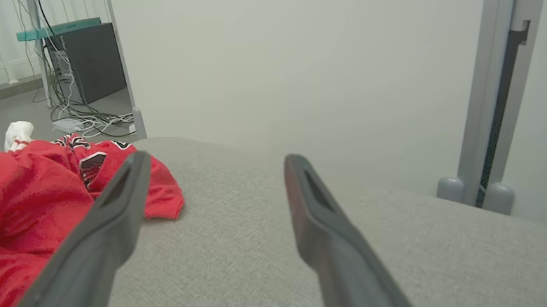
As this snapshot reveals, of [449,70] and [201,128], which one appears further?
[201,128]

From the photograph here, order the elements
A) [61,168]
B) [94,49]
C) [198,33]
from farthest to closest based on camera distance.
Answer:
[94,49] → [198,33] → [61,168]

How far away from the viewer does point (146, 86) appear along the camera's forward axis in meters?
1.081

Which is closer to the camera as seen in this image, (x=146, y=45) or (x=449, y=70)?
(x=449, y=70)

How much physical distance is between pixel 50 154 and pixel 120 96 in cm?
211.1

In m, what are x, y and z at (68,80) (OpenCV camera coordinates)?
(-1.323, -0.479, 2.033)

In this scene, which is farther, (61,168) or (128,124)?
(128,124)

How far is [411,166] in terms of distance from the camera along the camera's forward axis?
677 millimetres

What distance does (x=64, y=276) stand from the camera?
0.060 m

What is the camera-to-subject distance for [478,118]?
0.586m

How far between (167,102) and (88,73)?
4.532 ft

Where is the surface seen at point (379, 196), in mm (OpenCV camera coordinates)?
(113, 46, 392)

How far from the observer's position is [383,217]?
0.351 m

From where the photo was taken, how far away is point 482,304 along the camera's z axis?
0.250 metres

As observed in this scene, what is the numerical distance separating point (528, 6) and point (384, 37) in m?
0.192

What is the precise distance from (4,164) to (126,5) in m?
0.873

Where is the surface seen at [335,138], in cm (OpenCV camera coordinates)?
(12.9, -3.2, 74.7)

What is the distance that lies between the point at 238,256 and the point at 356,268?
24.2 centimetres

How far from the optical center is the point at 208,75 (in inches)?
35.00

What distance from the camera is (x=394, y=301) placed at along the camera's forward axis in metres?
0.066

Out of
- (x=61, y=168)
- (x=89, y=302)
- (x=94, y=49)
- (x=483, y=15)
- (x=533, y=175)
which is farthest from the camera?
(x=94, y=49)

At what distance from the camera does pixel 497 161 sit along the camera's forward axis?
0.606 m

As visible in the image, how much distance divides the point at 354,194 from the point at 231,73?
54.1 cm
